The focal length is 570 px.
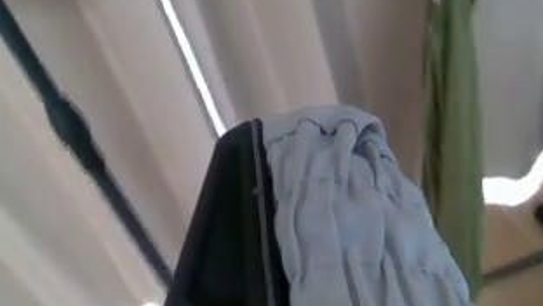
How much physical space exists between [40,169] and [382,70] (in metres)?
0.57

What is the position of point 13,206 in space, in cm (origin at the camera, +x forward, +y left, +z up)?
(89.6, 42.0, -8.6)

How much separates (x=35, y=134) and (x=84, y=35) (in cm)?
17.8

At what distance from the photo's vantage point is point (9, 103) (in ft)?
2.53

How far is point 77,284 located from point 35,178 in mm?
293

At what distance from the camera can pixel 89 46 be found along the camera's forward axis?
757 mm

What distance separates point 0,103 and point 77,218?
260 mm

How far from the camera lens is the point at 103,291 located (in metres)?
1.10

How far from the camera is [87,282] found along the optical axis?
1071 millimetres

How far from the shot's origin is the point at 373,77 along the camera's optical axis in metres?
0.96

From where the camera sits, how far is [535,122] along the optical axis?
3.736 feet

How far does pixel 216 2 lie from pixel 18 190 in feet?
1.42

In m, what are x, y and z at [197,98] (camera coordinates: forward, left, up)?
(0.872, 0.114, 0.084)

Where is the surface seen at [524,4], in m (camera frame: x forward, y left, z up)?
(0.930, -0.399, 0.235)

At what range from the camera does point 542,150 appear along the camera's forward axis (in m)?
1.21

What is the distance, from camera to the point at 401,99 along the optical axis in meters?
1.02

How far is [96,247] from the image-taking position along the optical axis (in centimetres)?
101.1
